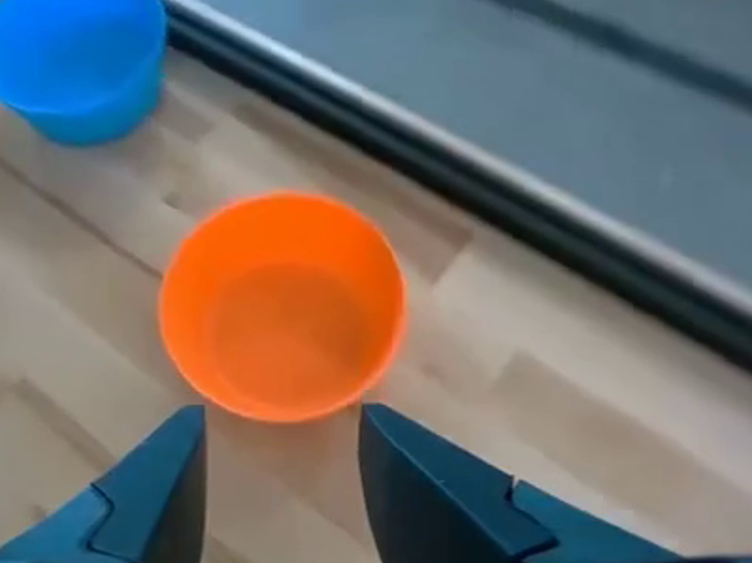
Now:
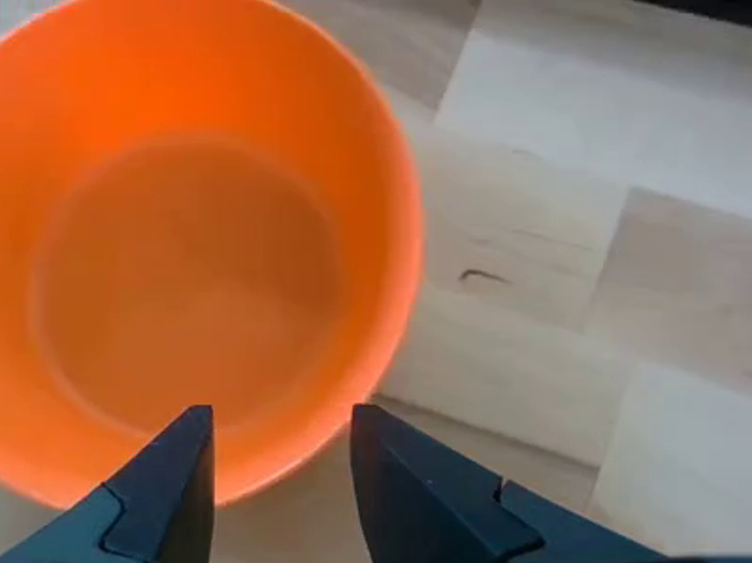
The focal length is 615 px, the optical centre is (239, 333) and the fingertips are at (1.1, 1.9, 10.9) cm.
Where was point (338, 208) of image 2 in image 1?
[369, 316]
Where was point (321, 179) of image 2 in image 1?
[364, 300]
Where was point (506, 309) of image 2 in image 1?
[440, 387]
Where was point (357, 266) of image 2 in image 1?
[371, 345]
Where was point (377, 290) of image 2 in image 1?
[377, 353]
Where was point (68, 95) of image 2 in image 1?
[260, 229]
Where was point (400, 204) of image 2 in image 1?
[396, 320]
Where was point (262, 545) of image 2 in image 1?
[283, 462]
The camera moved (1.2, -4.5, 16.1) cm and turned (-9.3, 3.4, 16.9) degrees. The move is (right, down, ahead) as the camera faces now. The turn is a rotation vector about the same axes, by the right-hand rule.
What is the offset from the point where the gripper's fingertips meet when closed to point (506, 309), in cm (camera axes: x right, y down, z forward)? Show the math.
Match in image 1: (440, 387)
Lens distortion: small
With the camera's turn undone = (440, 387) rotated by (9.3, -3.4, -16.9) degrees = (394, 233)
Parallax in x = 394 − 506 = -112 px
Pixels from centre = 394 − 239 = 155 px
Depth = (focal length × move right − pixels from centre × move ahead) ÷ parallax = (615 × 1.2 − 155 × 16.1) ÷ (-112) = (738 − 2495.5) ÷ (-112) = -1757.5 ÷ (-112) = 15.7 cm
Right of the camera = (x − centre x) × depth ÷ focal length = (506 − 239) × 15.7 ÷ 615 = 6.8 cm
Down from the camera = (y − centre y) × depth ÷ focal length = (309 − 333) × 15.7 ÷ 615 = -0.6 cm
Offset = (right, down, depth) − fingertips = (6.8, -0.6, 15.7) − (1.1, 1.9, 10.9) = (5.7, -2.5, 4.8) cm
Between the fingers? no
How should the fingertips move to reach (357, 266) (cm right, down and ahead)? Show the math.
Match in image 1: (371, 345)
Lens distortion: small
With the camera's turn undone = (371, 345) rotated by (9.3, -3.4, -16.9) degrees = (318, 212)
Parallax in y = 212 − 266 = -54 px
Pixels from centre = 212 − 333 = -121 px
Depth = (focal length × move down − pixels from centre × move ahead) ÷ parallax = (615 × (-4.5) − (-121) × 16.1) ÷ (-54) = (-2767.5 − (-1948.1)) ÷ (-54) = -819.4 ÷ (-54) = 15.2 cm
Right of the camera = (x − centre x) × depth ÷ focal length = (357 − 239) × 15.2 ÷ 615 = 2.9 cm
Down from the camera = (y − centre y) × depth ÷ focal length = (266 − 333) × 15.2 ÷ 615 = -1.7 cm
Offset = (right, down, depth) − fingertips = (2.9, -1.7, 15.2) − (1.1, 1.9, 10.9) = (1.8, -3.6, 4.3) cm
Between the fingers? no
